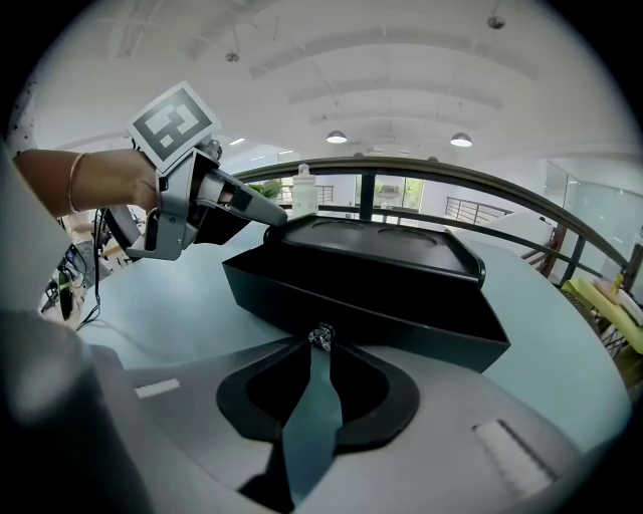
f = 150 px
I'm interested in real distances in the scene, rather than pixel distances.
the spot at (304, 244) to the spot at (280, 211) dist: 5 cm.
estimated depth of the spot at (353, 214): 76 cm.
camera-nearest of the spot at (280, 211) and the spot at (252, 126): The spot at (280, 211).
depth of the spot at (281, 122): 331 cm.
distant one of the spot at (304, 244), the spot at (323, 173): The spot at (323, 173).
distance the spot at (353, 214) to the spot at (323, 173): 26 cm.
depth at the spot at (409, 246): 16 cm.
